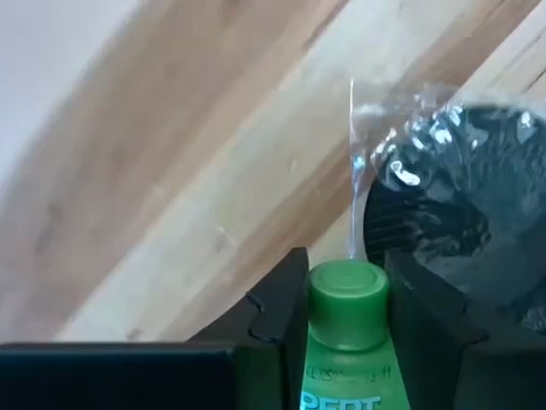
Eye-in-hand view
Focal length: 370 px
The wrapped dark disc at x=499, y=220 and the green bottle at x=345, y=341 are 6.8 cm apart.
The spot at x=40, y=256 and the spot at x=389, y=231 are 11.2 cm apart.
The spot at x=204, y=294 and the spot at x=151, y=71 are 7.2 cm apart.
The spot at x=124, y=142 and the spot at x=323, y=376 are 8.9 cm apart.
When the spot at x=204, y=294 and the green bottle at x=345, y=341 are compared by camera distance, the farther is the spot at x=204, y=294.
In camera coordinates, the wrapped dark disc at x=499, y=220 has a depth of 11.4 cm.
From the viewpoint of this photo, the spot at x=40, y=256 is 12.5 cm away.
